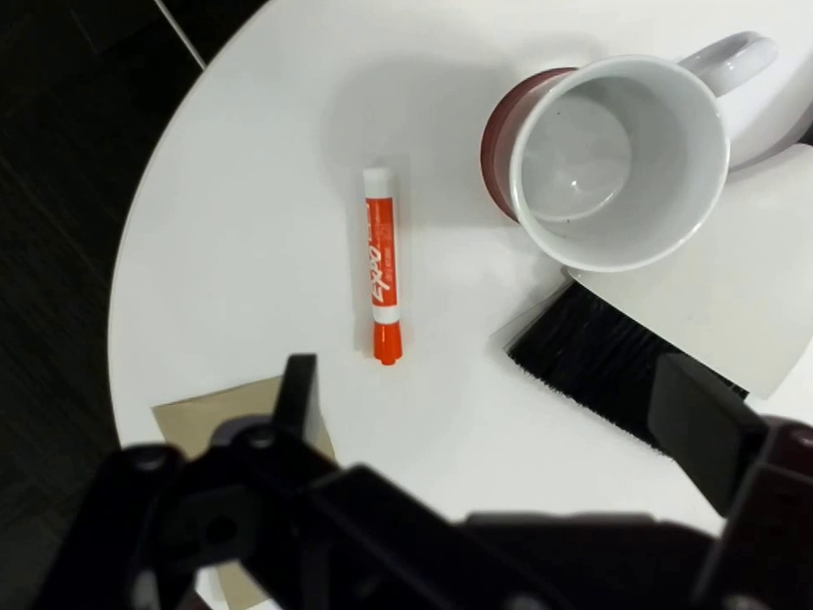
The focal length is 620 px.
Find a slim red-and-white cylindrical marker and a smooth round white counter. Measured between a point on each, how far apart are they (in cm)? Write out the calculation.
Slim red-and-white cylindrical marker: at (381, 264), depth ≈ 36.9 cm
Smooth round white counter: at (235, 253), depth ≈ 37.2 cm
Gap in the image plane ≈ 8.8 cm
Depth gap = 37.2 − 36.9 = 0.3 cm
Distance = √(gap in the image plane² + depth gap²) = √(8.8² + 0.3²) = 8.8 cm
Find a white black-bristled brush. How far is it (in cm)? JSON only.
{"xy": [743, 262], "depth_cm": 36.0}
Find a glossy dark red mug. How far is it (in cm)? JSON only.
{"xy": [606, 160], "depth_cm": 35.8}
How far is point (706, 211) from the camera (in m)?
0.28
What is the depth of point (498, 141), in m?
0.34
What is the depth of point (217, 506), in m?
0.11
